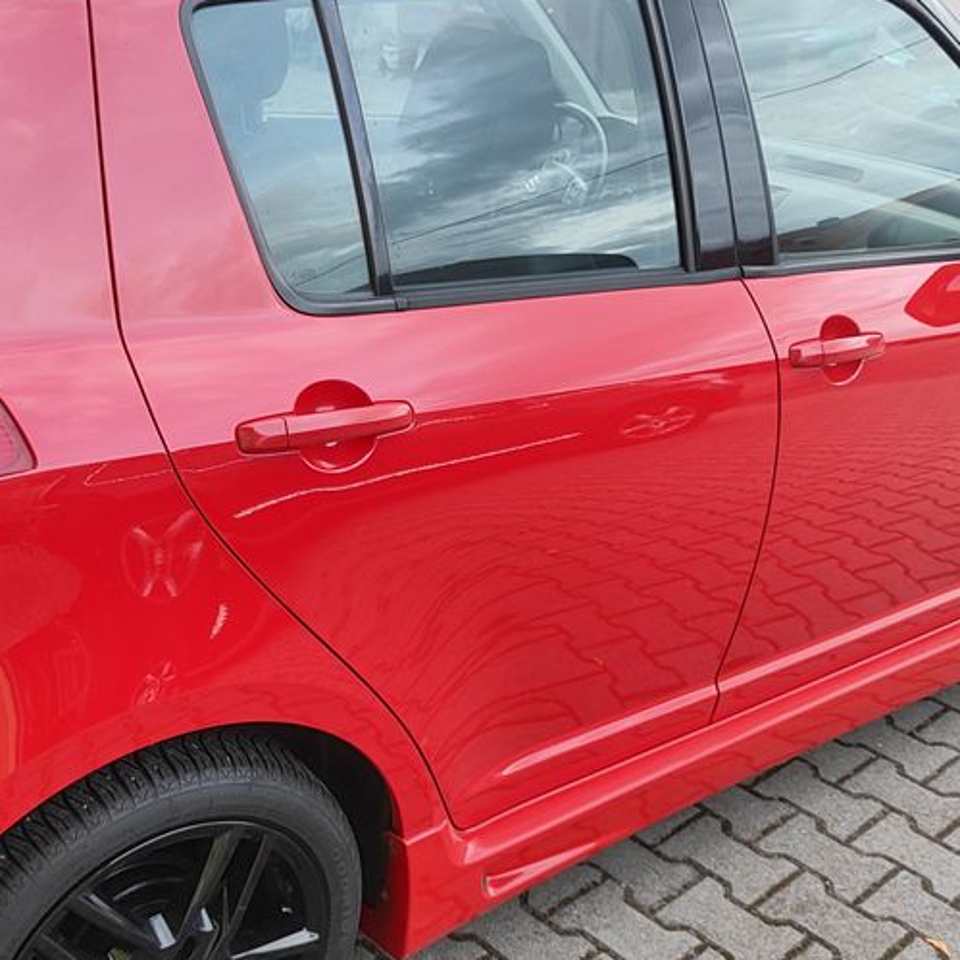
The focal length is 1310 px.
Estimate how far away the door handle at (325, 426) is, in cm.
136.4
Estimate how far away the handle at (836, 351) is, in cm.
184.7
